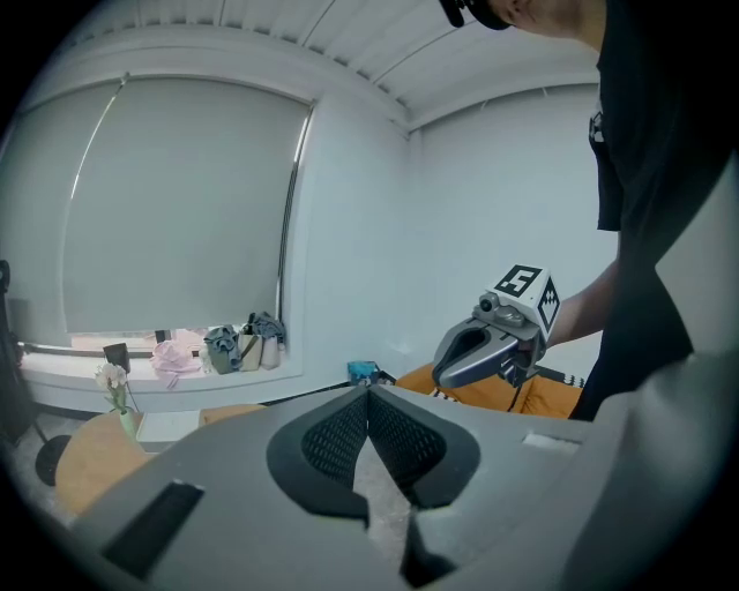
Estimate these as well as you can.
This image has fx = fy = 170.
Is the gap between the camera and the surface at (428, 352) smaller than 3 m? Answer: yep
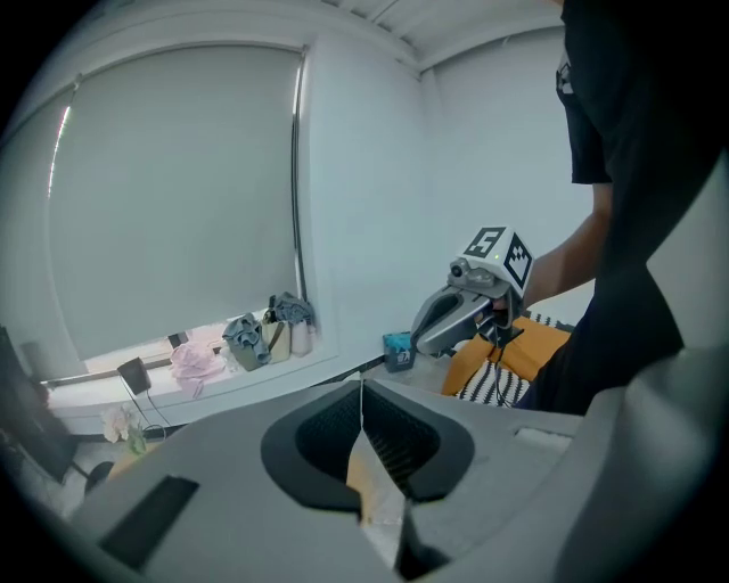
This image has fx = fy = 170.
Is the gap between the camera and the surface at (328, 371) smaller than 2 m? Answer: yep
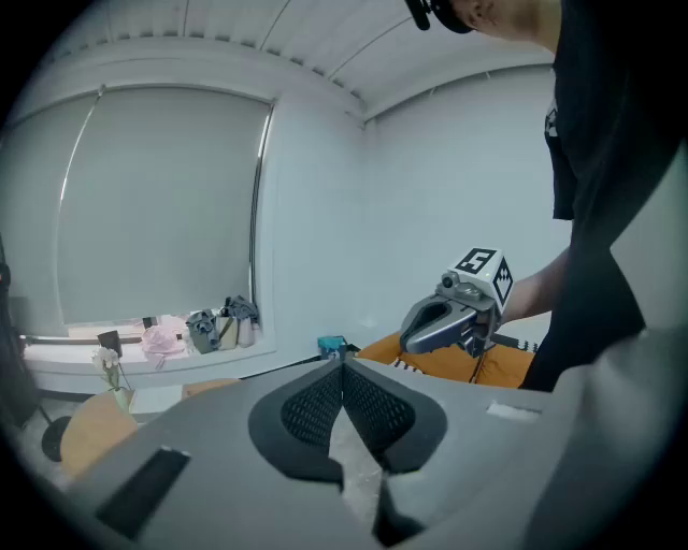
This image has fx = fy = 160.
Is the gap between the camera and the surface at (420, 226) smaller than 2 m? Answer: yep
